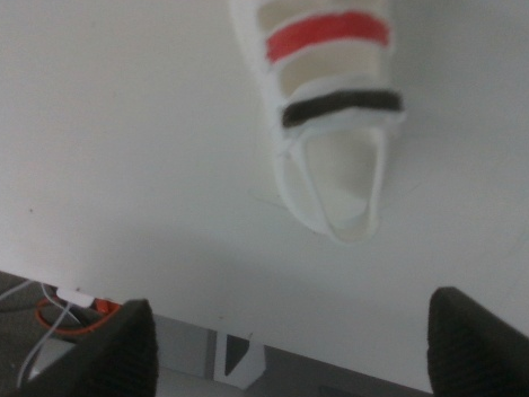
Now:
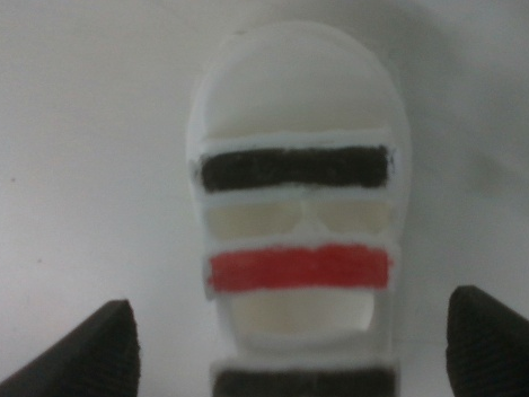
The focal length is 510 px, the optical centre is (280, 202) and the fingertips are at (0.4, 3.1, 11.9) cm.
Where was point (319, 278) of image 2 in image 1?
[346, 32]
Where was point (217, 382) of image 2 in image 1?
[284, 116]
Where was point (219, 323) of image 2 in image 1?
[278, 87]
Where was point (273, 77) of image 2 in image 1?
out of view
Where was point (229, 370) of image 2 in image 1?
[292, 104]
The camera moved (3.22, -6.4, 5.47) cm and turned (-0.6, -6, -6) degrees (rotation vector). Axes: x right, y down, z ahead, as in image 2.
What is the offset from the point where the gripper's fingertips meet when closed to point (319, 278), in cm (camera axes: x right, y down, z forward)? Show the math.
Same point in image 1: (346, 32)
Lens distortion: small
Corrected for the turn = (346, 32) rotated by (0.6, 6, 6) degrees = (420, 33)
Disparity in y = 33 - 278 = -245 px
Pixels from centre = 33 - 202 = -169 px
Depth = (focal length × move down - pixels from centre × move ahead) / disparity = (510 × (-6.4) - (-169) × 5.47) / (-245) = (-3264 - (-924.43)) / (-245) = -2339.57 / (-245) = 9.5 cm
Right of the camera = (x - centre x) × depth / focal length = (319 - 280) × 9.5 / 510 = 0.7 cm
Down from the camera = (y - centre y) × depth / focal length = (278 - 202) × 9.5 / 510 = 1.4 cm
Offset = (right, down, depth) - fingertips = (0.7, 1.4, 9.5) - (0.4, 3.1, 11.9) = (0.3, -1.7, -2.4) cm
Between the fingers? no
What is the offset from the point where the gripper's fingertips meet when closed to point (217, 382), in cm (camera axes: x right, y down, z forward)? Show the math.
Same point in image 1: (284, 116)
Lens distortion: small
Corrected for the turn = (284, 116) rotated by (0.6, 6, 6) degrees = (347, 114)
Disparity in y = 114 - 382 = -268 px
Pixels from centre = 114 - 202 = -88 px
Depth = (focal length × move down - pixels from centre × move ahead) / disparity = (510 × (-6.4) - (-88) × 5.47) / (-268) = (-3264 - (-481.36)) / (-268) = -2782.64 / (-268) = 10.4 cm
Right of the camera = (x - centre x) × depth / focal length = (217 - 280) × 10.4 / 510 = -1.3 cm
Down from the camera = (y - centre y) × depth / focal length = (382 - 202) × 10.4 / 510 = 3.7 cm
Offset = (right, down, depth) - fingertips = (-1.3, 3.7, 10.4) - (0.4, 3.1, 11.9) = (-1.7, 0.6, -1.5) cm
Between the fingers? yes
